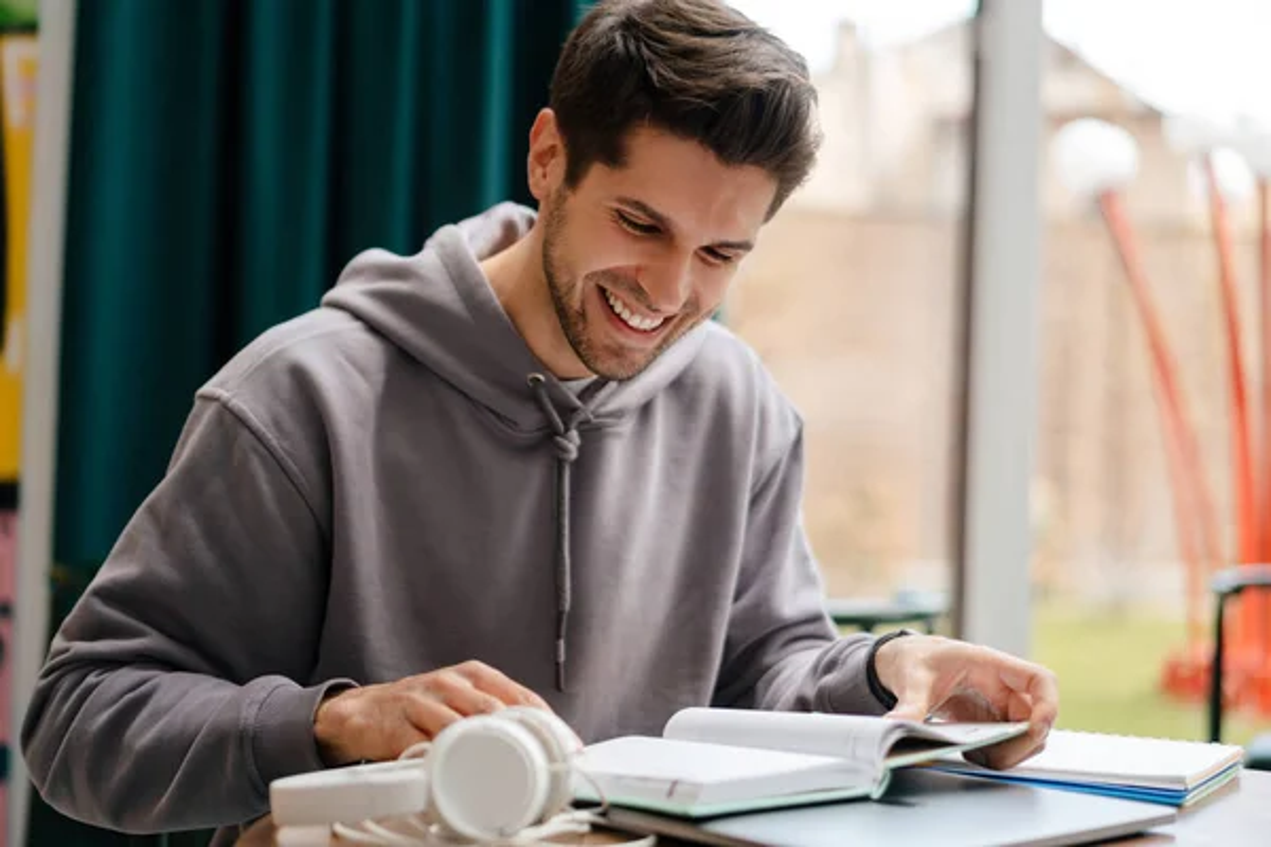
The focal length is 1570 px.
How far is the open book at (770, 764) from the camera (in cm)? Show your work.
Edges: (584, 747), (995, 744)
Real size ~ 25.0 cm
Apparent size = sqrt((995 - 584)**2 + (747 - 744)**2) = 411 px
Depth = focal length * real size / apparent size = 1570 * 25.0 / 411 = 95.5 cm
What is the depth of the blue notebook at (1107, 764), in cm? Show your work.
Edges: (936, 762), (1222, 787)
Real size ~ 20.3 cm
Apparent size = sqrt((1222 - 936)**2 + (787 - 762)**2) = 287 px
Depth = focal length * real size / apparent size = 1570 * 20.3 / 287 = 111.0 cm
